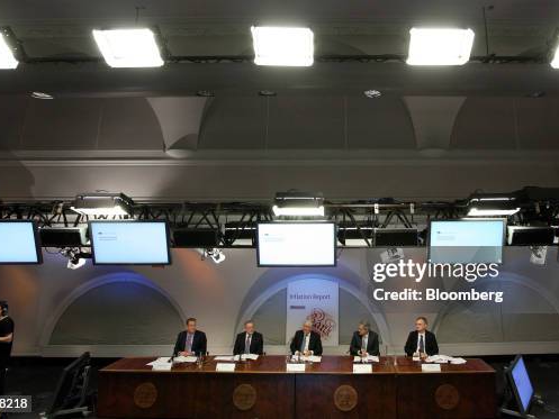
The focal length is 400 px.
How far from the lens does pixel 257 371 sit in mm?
5179

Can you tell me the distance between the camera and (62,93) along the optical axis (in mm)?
3228

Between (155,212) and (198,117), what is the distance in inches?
68.7

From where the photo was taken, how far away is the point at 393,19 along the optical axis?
3.20 meters

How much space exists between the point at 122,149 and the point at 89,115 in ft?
2.81

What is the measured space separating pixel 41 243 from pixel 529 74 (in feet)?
19.4

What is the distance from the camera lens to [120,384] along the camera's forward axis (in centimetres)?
531

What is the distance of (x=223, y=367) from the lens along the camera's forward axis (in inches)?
206

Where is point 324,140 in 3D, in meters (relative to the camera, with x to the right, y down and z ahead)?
(0.77, -1.16, 6.76)

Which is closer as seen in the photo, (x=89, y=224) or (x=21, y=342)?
(x=89, y=224)

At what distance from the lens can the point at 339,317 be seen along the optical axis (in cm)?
788

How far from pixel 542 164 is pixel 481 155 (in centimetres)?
103

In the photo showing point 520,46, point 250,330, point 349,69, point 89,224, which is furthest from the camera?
point 250,330

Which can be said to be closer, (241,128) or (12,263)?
(12,263)

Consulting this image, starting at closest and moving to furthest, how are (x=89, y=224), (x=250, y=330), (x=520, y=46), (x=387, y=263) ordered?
(x=520, y=46) → (x=89, y=224) → (x=250, y=330) → (x=387, y=263)

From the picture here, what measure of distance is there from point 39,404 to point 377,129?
665cm

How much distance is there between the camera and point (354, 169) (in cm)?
671

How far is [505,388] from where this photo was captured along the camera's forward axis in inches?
198

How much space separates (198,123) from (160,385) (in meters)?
4.02

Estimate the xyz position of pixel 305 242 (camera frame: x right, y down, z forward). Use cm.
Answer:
(34, 42, 519)

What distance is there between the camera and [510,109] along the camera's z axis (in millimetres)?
6597

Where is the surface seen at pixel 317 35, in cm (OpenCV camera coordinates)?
(34, -153, 351)

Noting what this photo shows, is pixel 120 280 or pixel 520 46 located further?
pixel 120 280
